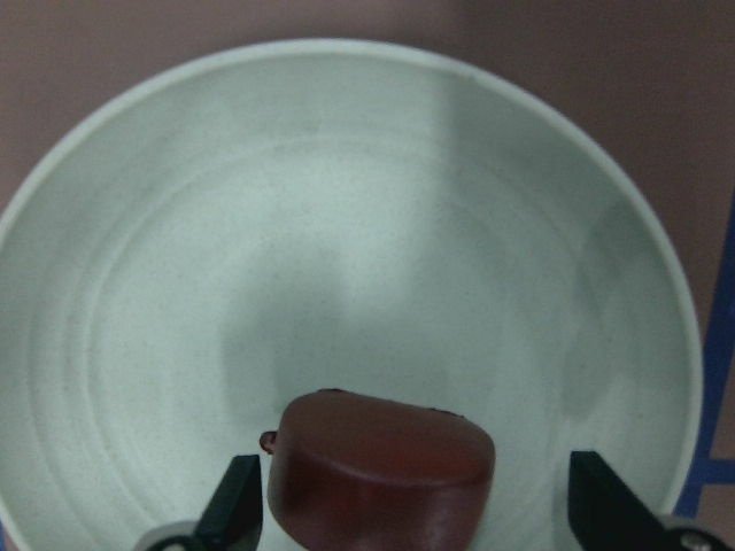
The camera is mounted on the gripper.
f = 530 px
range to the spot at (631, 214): 0.131 m.
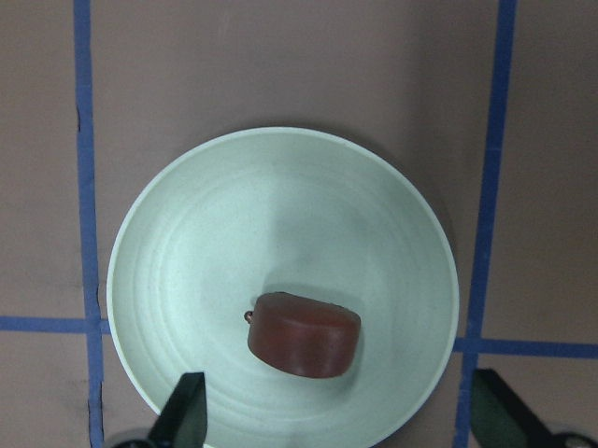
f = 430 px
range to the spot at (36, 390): 0.285 m.
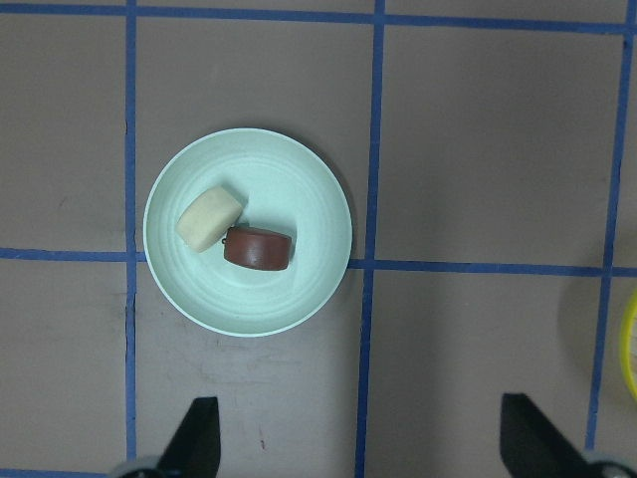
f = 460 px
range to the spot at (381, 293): 0.473 m.
